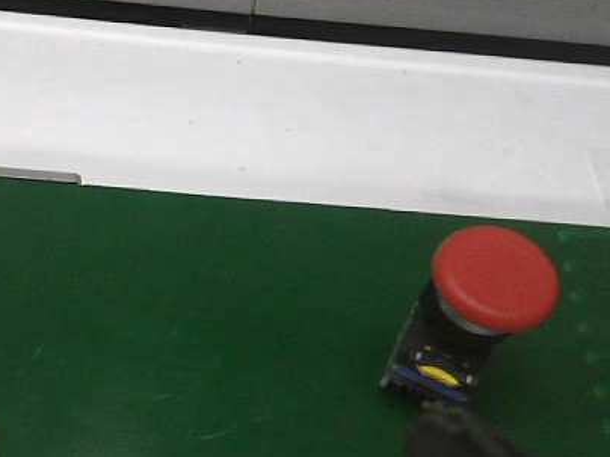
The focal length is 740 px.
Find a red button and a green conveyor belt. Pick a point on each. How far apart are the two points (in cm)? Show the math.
Red button: pixel (494, 275), depth ≈ 24.3 cm
Green conveyor belt: pixel (172, 356), depth ≈ 29.1 cm
Difference in the image plane ≈ 11.1 cm
Depth difference = 29.1 - 24.3 = 4.8 cm
Total distance = √(difference in the image plane² + depth difference²) = √(11.1² + 4.8²) = 12.1 cm
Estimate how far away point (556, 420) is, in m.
0.285
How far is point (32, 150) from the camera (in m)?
0.430
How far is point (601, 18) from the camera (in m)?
0.469
